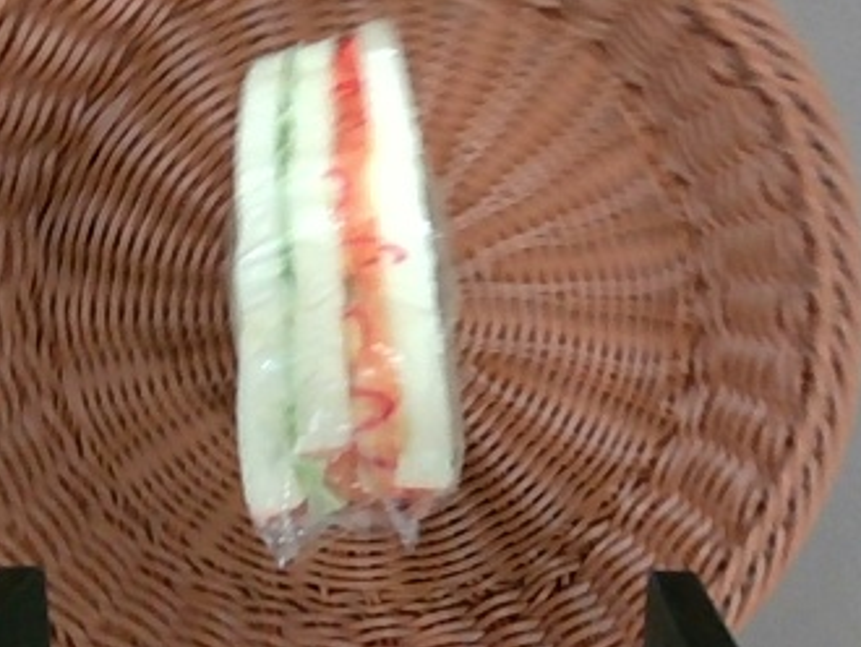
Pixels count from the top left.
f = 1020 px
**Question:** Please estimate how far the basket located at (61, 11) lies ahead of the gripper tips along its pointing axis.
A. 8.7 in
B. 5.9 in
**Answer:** B. 5.9 in

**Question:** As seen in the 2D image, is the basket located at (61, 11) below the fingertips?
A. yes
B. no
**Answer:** B. no

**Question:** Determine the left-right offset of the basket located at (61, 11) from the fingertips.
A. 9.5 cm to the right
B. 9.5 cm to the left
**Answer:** B. 9.5 cm to the left

